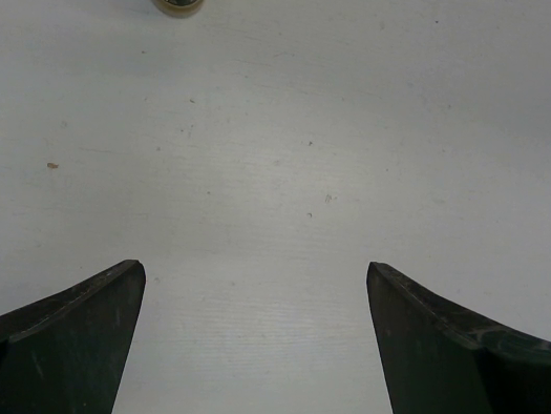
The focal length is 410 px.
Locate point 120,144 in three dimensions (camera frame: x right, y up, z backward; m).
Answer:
(-0.109, 0.044, -0.288)

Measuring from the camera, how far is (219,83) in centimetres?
30.9

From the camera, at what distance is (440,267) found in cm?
35.0

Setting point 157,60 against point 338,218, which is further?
point 338,218

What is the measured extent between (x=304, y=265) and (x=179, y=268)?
3.73 inches

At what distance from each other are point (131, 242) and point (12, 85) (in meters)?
0.130

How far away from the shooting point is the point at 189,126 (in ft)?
0.988

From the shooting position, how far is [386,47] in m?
0.346

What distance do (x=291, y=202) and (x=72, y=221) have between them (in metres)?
0.156

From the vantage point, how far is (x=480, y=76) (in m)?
0.369

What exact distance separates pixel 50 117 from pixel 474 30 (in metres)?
0.354

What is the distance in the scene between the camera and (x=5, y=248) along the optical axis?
0.873 ft

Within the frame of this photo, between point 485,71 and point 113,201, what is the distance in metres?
0.331

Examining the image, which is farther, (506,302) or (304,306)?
(506,302)

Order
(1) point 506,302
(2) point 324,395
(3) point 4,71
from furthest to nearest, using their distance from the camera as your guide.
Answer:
(1) point 506,302
(2) point 324,395
(3) point 4,71

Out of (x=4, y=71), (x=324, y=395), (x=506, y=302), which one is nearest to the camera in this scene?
(x=4, y=71)

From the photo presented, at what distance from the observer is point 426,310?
96 mm

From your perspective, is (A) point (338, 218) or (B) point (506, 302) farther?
(B) point (506, 302)

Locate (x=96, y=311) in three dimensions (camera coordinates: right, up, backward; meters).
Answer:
(-0.049, -0.028, -0.109)

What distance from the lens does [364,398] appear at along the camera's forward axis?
327mm

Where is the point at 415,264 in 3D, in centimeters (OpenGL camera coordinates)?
(11.6, -4.8, -34.4)

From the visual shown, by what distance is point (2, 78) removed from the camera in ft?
0.888

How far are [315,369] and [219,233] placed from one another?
0.426ft
